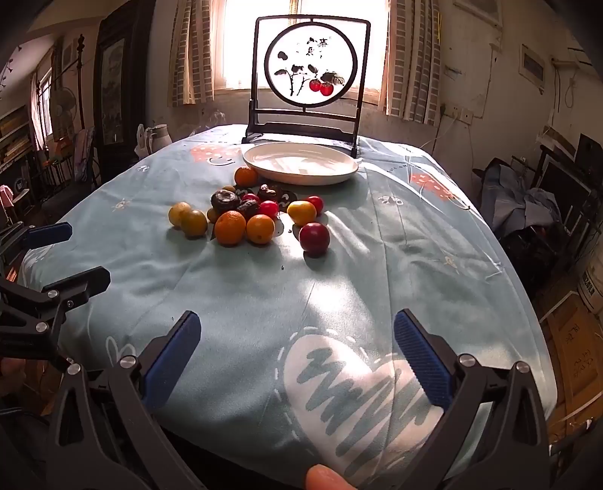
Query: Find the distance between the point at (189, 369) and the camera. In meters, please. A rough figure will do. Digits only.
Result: 0.15
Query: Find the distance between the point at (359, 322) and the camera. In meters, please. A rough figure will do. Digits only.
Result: 0.21
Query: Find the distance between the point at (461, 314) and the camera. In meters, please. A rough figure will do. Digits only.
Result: 0.21
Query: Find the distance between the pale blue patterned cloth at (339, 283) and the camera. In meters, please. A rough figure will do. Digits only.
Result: 0.25
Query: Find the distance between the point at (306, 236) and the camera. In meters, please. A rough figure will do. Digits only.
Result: 0.29
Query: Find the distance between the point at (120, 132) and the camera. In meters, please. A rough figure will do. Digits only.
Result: 1.22
